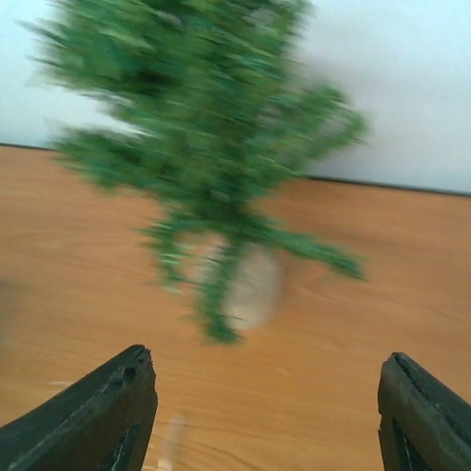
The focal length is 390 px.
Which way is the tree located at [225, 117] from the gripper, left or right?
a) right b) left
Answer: b
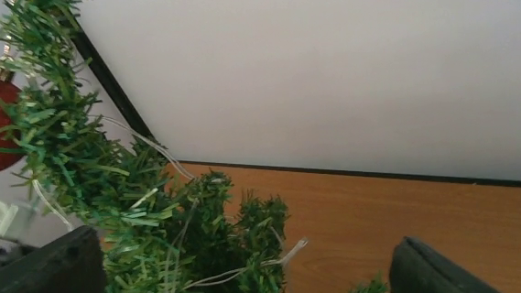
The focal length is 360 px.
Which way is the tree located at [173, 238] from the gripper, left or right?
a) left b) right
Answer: a
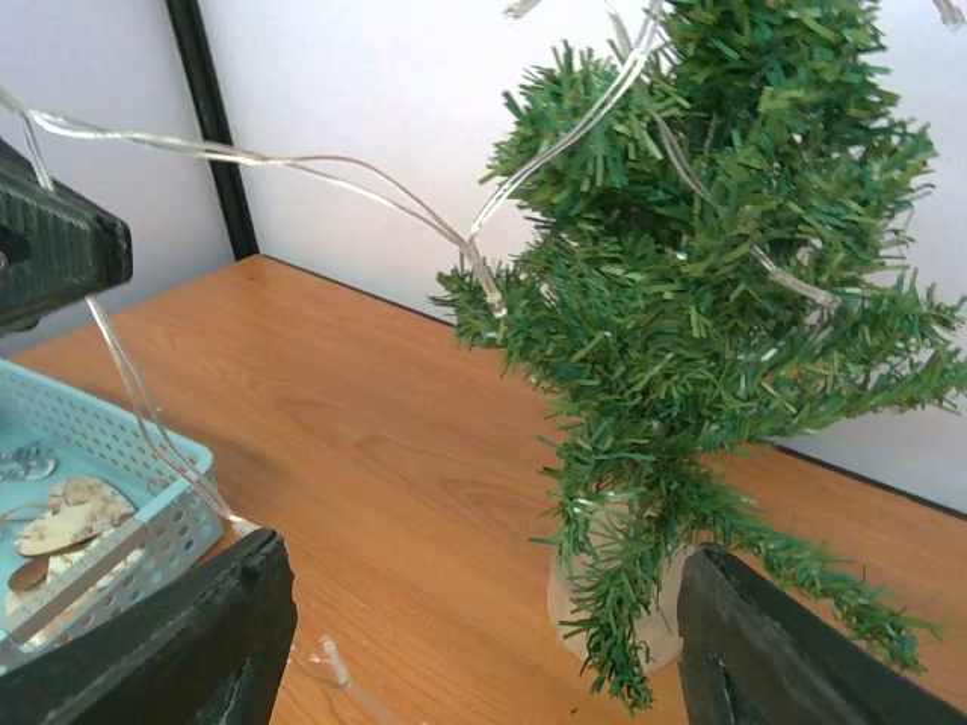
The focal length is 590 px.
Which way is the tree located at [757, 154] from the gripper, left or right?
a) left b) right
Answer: b
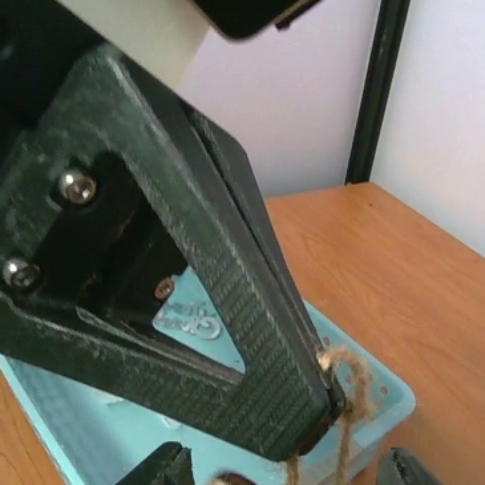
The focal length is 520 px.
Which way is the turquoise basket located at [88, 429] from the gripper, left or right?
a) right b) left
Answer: b
